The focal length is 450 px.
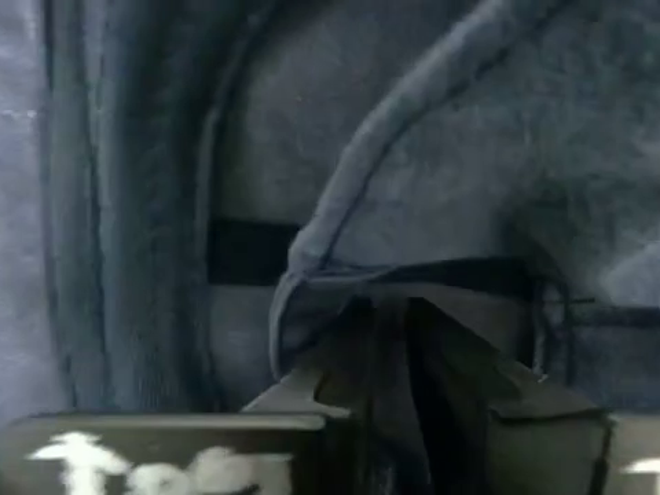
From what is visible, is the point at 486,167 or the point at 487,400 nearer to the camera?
the point at 487,400

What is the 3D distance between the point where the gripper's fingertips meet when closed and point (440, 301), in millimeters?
12

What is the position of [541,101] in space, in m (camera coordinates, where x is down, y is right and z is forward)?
(-0.034, 0.048, 0.099)

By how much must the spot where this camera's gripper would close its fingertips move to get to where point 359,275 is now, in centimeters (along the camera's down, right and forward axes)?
(-1.2, -1.0, -0.2)

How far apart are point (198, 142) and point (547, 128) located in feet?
0.264

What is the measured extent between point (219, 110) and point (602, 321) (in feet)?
0.351

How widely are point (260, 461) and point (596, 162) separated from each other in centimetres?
10.4

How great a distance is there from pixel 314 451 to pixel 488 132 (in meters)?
0.089

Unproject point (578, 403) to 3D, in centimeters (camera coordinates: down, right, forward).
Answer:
(2.1, 3.4, 5.9)

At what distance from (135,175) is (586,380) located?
0.120 m

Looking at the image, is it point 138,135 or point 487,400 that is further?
point 138,135

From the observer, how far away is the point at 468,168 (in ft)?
0.344

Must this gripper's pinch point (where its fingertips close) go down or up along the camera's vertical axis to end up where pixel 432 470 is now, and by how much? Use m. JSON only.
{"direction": "down", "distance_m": 0.024}

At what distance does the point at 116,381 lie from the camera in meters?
0.110

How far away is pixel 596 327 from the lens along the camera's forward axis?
11.1 centimetres

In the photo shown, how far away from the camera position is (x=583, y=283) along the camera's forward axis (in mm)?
108

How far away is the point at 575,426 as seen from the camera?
40 mm

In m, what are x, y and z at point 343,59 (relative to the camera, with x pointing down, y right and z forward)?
(-0.041, 0.003, 0.099)

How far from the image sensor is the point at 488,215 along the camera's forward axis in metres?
0.109

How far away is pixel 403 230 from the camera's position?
4.25 inches

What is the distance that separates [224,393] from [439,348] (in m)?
0.061

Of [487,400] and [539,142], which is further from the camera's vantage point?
[539,142]

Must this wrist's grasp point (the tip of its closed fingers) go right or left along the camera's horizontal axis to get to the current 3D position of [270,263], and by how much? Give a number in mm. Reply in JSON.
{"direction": "left", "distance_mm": 31}

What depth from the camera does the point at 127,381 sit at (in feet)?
0.360

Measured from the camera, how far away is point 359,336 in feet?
0.269
